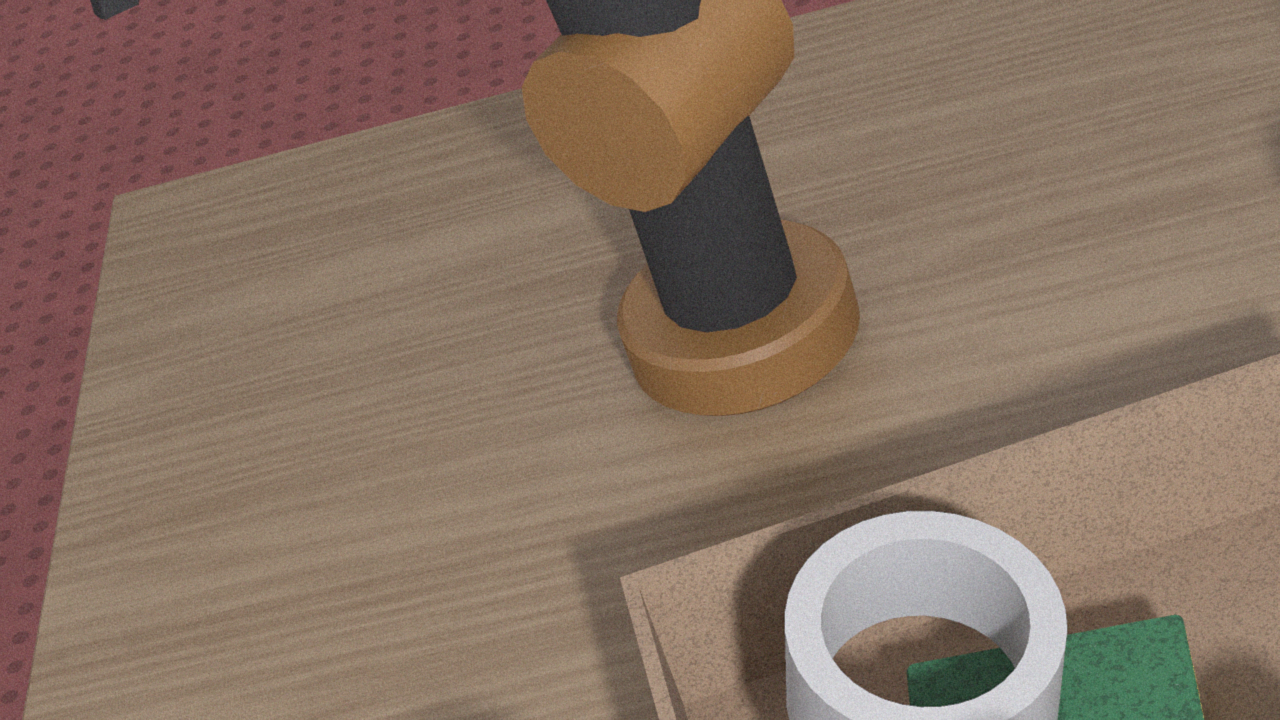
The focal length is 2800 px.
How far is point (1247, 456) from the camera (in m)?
1.14
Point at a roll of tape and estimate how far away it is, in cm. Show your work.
Position in the image: (924, 583)
Edge pixels: (785, 615), (1065, 615)
Span in pixels = 1065 − 785 = 280 px
Real span ≈ 10.2 cm
Distance from the camera = focal length × real span ÷ span in pixels = 2800 × 10.2 ÷ 280 = 102.0 cm
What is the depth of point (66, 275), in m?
3.11
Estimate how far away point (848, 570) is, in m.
1.04
